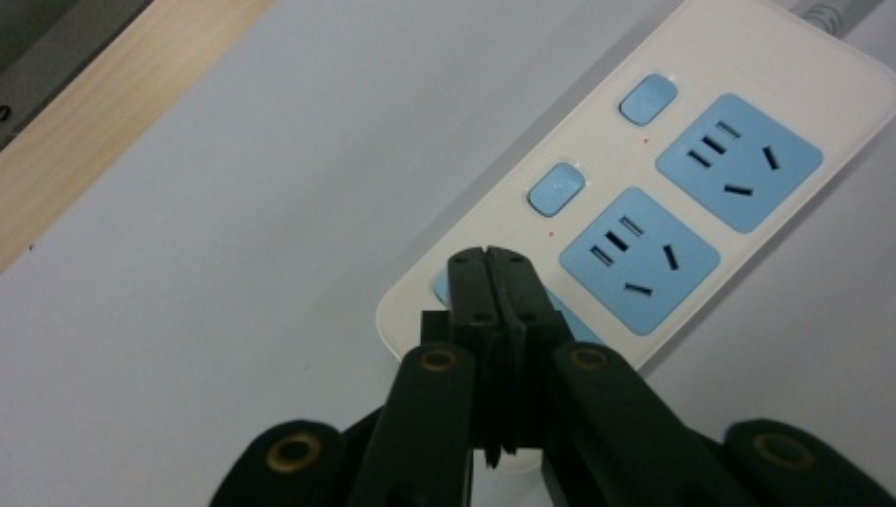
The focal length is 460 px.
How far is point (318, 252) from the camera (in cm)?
19.4
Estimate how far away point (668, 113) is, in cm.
14.5
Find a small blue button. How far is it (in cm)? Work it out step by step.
Position in the image: (651, 96)
Edge pixels: (628, 119), (667, 80)
Size in pixels = √((667 − 628)² + (119 − 80)²) = 55 px
Real size ≈ 1.8 cm
Distance = focal length × real size ÷ size in pixels = 460 × 1.8 ÷ 55 = 15.1 cm
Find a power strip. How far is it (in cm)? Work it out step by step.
Position in the image: (658, 186)
Edge pixels: (558, 126), (717, 288)
Size in pixels = √((717 − 558)² + (288 − 126)²) = 227 px
Real size ≈ 6.9 cm
Distance = focal length × real size ÷ size in pixels = 460 × 6.9 ÷ 227 = 14.0 cm
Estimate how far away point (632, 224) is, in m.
0.14
